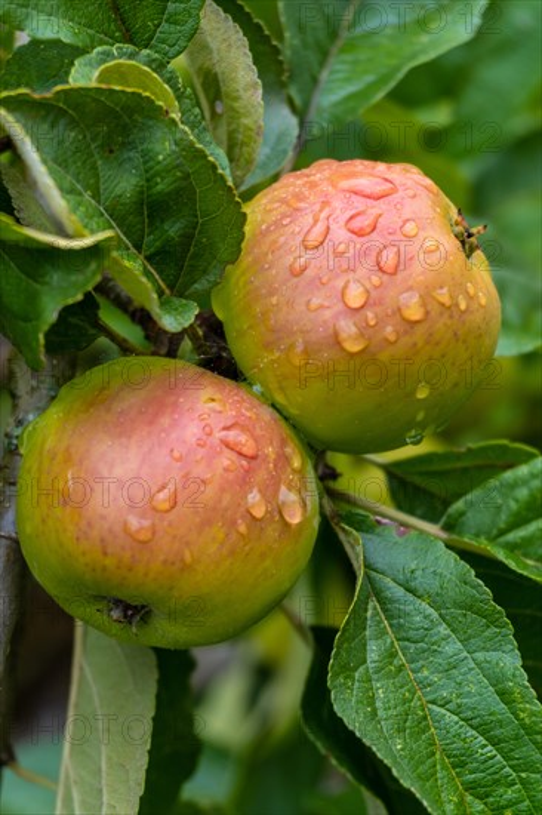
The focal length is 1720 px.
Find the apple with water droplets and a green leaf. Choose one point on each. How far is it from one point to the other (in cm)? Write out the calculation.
Apple with water droplets: pixel (165, 503), depth ~ 38.4 cm
Green leaf: pixel (165, 73), depth ~ 41.3 cm
Difference in the image plane ~ 10.2 cm
Depth difference = 41.3 - 38.4 = 2.9 cm
Total distance = sqrt(difference in the image plane**2 + depth difference**2) = sqrt(10.2**2 + 2.9**2) = 10.6 cm
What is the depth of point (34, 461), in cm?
40.6
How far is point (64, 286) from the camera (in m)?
0.382
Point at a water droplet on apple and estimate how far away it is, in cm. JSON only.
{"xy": [367, 187], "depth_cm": 41.3}
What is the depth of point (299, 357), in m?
0.405
